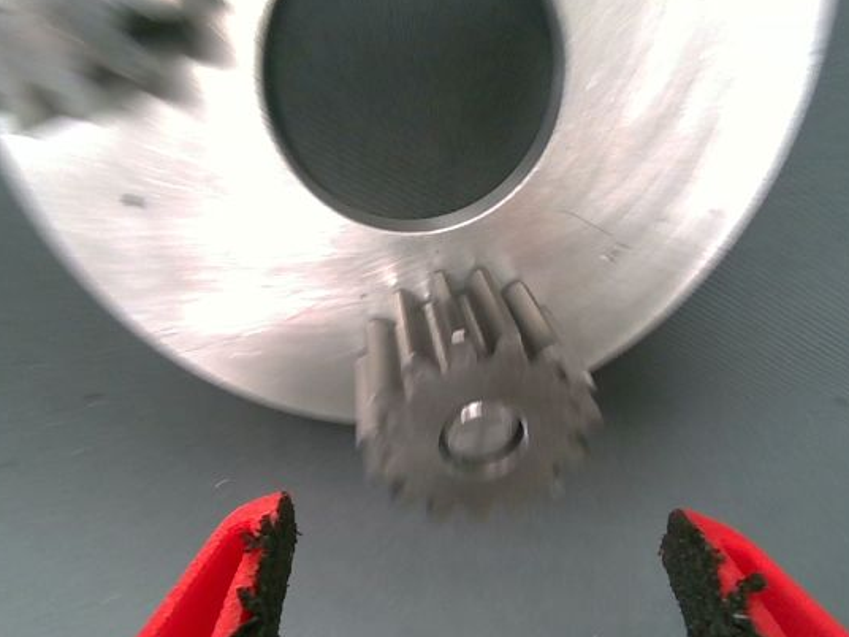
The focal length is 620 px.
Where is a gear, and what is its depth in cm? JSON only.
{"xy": [474, 411], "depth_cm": 9.8}
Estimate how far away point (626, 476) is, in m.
0.16
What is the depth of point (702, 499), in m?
0.17
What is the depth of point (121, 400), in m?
0.13
